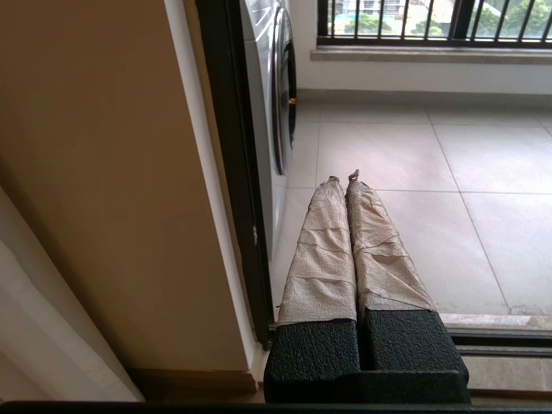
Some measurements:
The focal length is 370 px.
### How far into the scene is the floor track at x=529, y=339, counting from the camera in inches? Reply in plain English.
The camera is 34.5 inches from the floor track at x=529, y=339.

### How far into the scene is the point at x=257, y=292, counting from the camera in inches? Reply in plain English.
The camera is 33.6 inches from the point at x=257, y=292.

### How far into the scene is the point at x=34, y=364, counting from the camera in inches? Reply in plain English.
The camera is 26.1 inches from the point at x=34, y=364.

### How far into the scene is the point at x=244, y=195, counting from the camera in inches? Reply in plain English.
The camera is 26.6 inches from the point at x=244, y=195.

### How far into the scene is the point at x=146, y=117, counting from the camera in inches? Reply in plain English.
The camera is 19.7 inches from the point at x=146, y=117.

